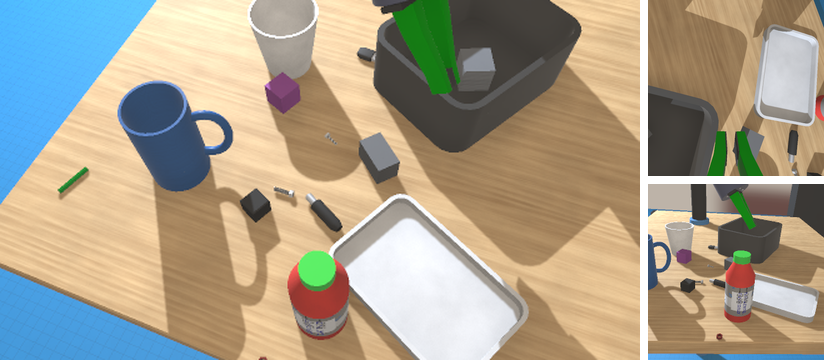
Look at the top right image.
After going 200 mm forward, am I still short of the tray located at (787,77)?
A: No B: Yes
A
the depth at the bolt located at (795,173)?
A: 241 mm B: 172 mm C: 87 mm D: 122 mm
A
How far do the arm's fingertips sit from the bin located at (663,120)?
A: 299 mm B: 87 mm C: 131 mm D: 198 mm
C
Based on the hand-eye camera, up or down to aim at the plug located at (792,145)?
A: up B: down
B
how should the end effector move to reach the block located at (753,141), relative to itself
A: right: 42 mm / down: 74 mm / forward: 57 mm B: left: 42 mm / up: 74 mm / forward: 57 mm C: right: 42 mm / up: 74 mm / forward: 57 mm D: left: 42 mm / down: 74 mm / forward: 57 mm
A
